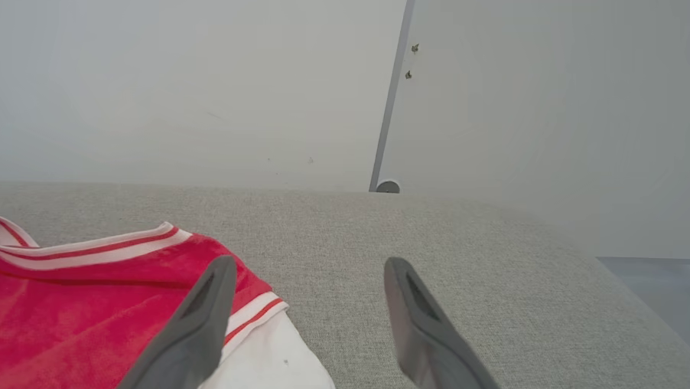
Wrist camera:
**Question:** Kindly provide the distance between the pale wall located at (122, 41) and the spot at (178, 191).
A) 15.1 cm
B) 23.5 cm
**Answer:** B

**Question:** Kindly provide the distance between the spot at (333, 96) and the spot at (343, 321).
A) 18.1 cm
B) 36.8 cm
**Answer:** B

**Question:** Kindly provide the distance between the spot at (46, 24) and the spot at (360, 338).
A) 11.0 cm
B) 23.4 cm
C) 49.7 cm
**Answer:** C

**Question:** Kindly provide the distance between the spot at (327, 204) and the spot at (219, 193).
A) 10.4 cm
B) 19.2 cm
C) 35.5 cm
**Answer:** A

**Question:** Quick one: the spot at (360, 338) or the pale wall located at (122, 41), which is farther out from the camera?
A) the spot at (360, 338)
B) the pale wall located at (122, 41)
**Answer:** B

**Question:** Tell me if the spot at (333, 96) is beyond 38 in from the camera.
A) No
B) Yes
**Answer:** A

